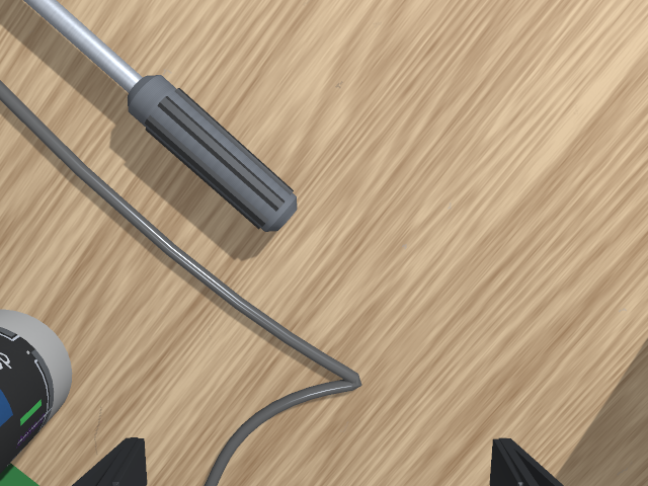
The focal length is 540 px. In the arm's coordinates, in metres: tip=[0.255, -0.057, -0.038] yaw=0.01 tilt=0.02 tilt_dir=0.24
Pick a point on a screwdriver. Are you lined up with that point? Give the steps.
Screwdriver: pixel (185, 130)
Going straight down, the gripper lands at: (317, 394)
Gap right in the picture ≈ -0.042 m
Gap up in the picture ≈ 0.096 m
Picture right, in the arm's axes = (cos(yaw), sin(yaw)) = (cos(0.01), sin(0.01)) = (1.000, 0.010)
Picture up, in the arm's axes = (-sin(yaw), cos(yaw)) = (-0.010, 1.000)
Move = gap right * picture right + gap up * picture up = -0.042 * (1.000, 0.010) + 0.096 * (-0.010, 1.000) = (-0.043, 0.096) m
Goal = tip + move = (0.255, -0.057) + (-0.043, 0.096) = (0.212, 0.039) m
Distance to move = sqrt((-0.043)^2 + 0.096^2) = 0.105 m
Lined up (within 0.02 m)? 0.105 >= 0.02, so no
